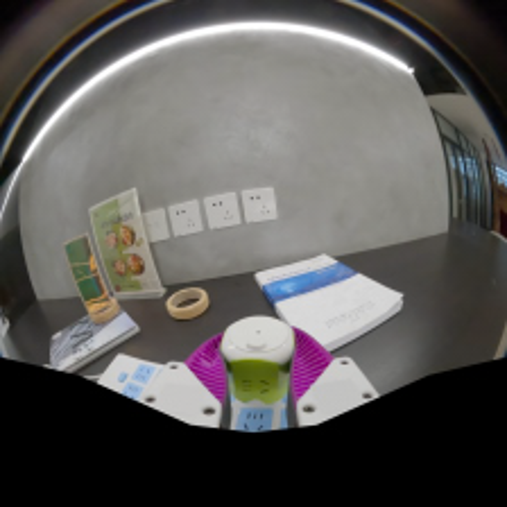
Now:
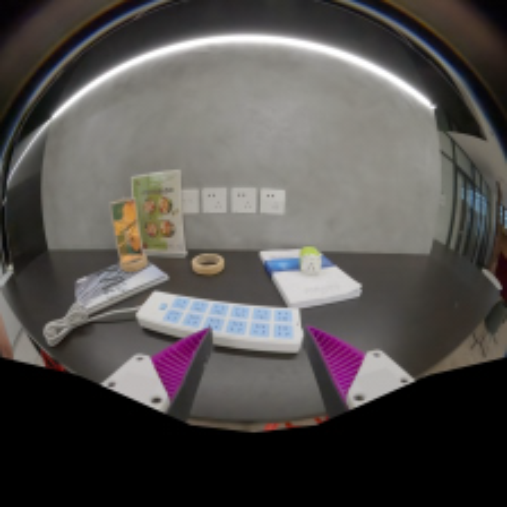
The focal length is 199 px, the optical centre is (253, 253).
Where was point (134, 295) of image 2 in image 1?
[102, 355]
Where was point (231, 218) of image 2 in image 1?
[212, 236]
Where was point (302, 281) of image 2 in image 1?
[319, 308]
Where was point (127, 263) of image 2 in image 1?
[96, 313]
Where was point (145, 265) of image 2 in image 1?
[117, 313]
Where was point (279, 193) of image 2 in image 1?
[266, 192]
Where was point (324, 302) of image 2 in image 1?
[358, 333]
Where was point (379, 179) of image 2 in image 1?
[382, 155]
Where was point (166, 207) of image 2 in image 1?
[129, 237]
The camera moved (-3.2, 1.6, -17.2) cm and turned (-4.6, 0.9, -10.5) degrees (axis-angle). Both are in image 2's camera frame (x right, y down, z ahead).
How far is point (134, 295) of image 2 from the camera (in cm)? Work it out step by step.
Same point in image 1: (102, 355)
Lens distortion: too large to triangulate
Depth ≈ 45.7 cm
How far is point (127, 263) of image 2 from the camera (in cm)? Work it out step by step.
Same point in image 1: (96, 313)
Lens distortion: too large to triangulate
Depth ≈ 54.1 cm
